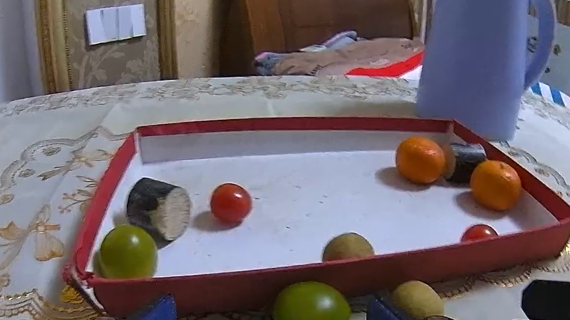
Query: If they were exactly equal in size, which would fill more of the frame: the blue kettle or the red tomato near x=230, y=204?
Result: the red tomato
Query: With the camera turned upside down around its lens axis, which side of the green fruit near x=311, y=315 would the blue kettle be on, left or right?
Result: left
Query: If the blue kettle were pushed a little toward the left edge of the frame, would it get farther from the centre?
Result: no
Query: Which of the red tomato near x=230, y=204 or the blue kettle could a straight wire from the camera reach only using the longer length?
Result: the blue kettle
